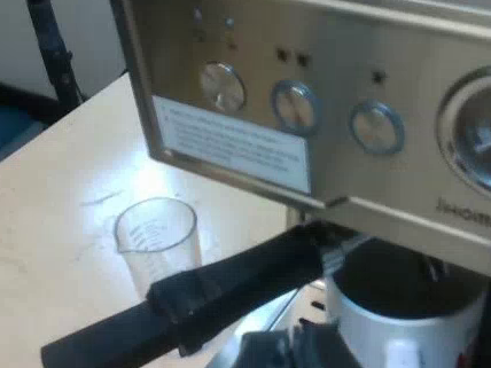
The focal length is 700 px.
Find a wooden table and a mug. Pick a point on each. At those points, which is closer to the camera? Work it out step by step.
Wooden table: pixel (23, 241), depth ~ 60.8 cm
Mug: pixel (402, 333), depth ~ 32.9 cm
Compare the depths: 32.9 < 60.8
Closer to the camera: mug
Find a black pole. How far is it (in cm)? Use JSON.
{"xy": [46, 23], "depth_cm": 118.2}
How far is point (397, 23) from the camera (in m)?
0.20
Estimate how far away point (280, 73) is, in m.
0.24
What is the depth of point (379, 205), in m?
0.25
